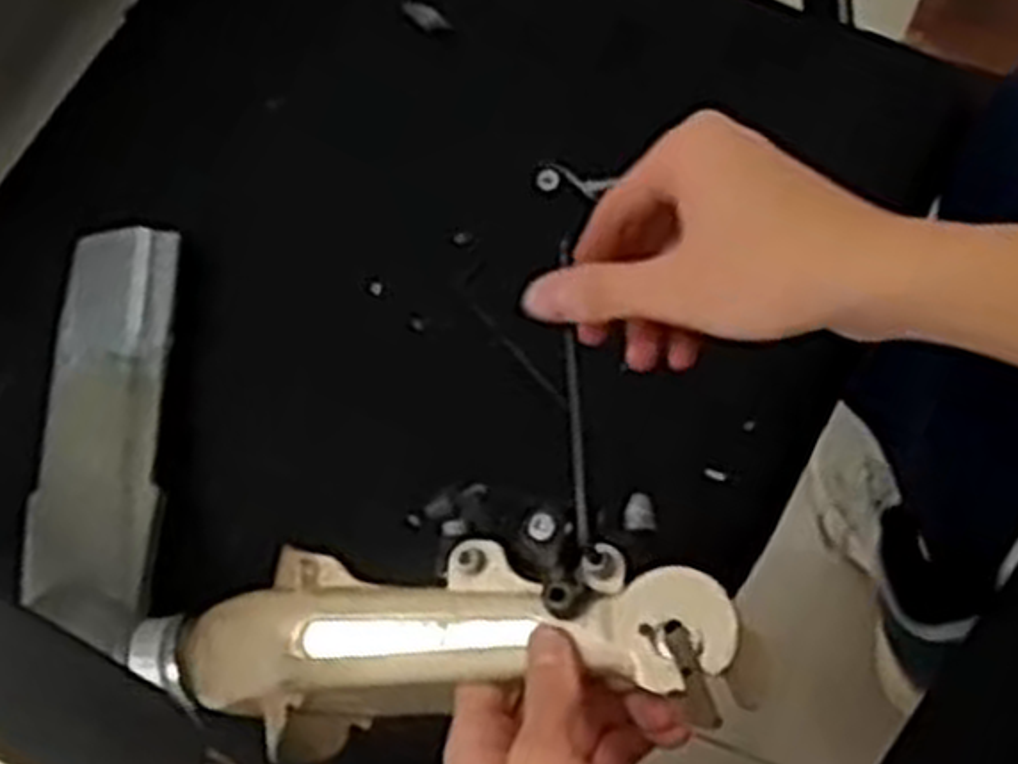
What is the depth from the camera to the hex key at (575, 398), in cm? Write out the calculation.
Edges: (562, 249), (585, 556)
Actual span across the view ≈ 11.6 cm
Span in pixels = √((585 − 562)² + (556 − 249)²) = 308 px
Focal length ≈ 1430 px
Distance from the camera = focal length × actual span / span in pixels = 1430 × 11.6 / 308 = 53.9 cm
